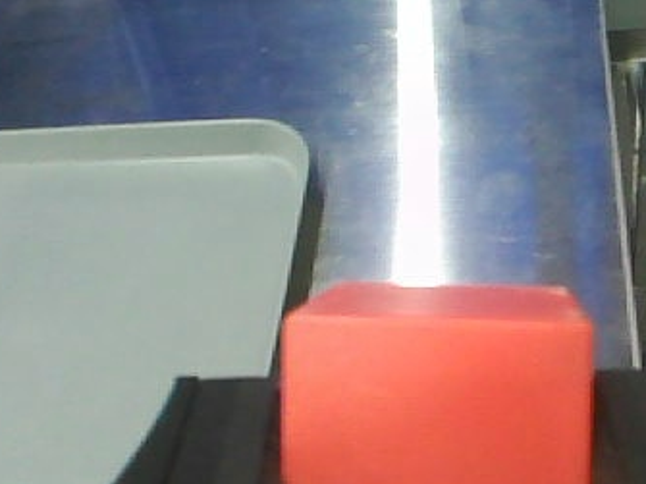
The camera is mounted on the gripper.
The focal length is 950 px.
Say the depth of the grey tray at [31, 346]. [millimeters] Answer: Looks like 418 mm.
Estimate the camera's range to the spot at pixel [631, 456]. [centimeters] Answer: Looks like 9.8 cm.
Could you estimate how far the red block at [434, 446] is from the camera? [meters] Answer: Roughly 0.104 m.
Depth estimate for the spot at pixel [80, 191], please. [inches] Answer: Around 18.3 in.
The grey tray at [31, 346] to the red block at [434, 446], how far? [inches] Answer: 13.4 in or so.
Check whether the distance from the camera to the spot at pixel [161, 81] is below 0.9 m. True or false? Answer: true
